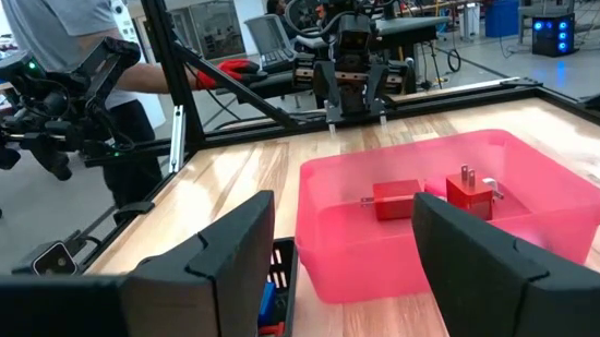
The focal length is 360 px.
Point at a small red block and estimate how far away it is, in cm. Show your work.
Pixel: (394, 193)
Edge pixels: (396, 181), (400, 218)
Apparent size = sqrt((400 - 396)**2 + (218 - 181)**2) = 37 px
True size ~ 4.6 cm
Distance = focal length * true size / apparent size = 360 * 4.6 / 37 = 44.8 cm
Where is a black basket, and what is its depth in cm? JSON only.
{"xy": [285, 257], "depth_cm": 33.4}
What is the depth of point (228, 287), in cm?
6.6
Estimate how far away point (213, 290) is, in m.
0.06
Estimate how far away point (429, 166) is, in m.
0.46
